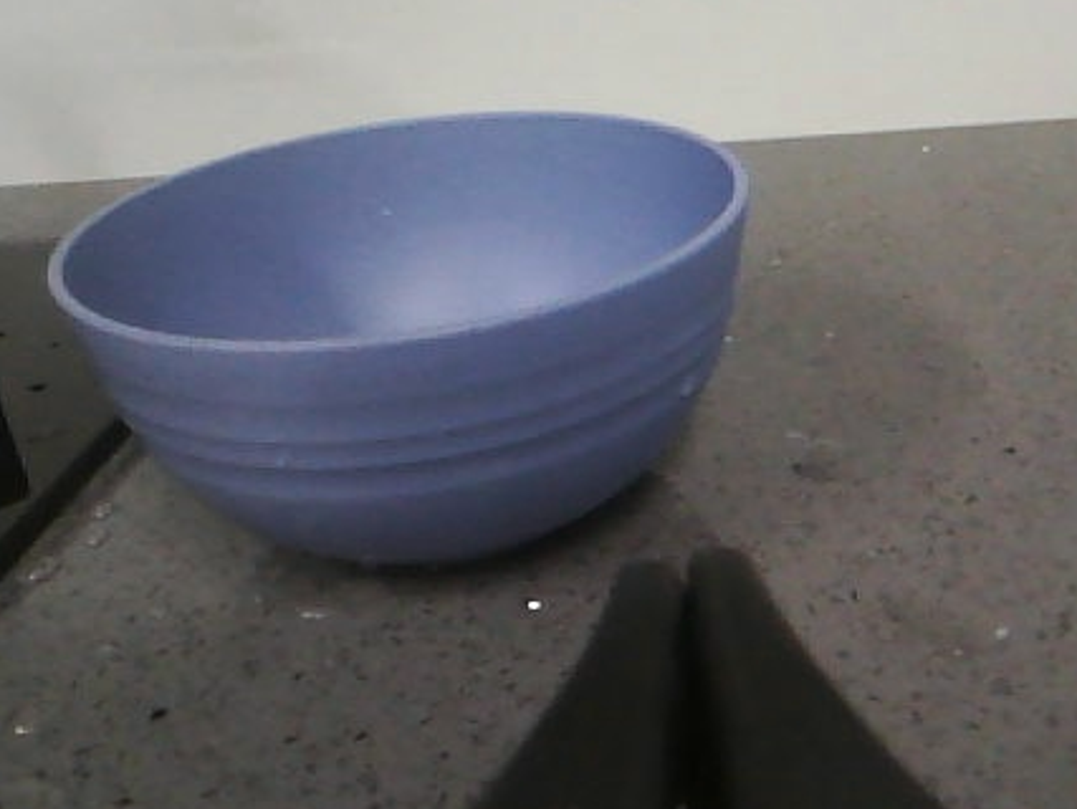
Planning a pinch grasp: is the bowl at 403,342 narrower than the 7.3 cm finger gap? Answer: no
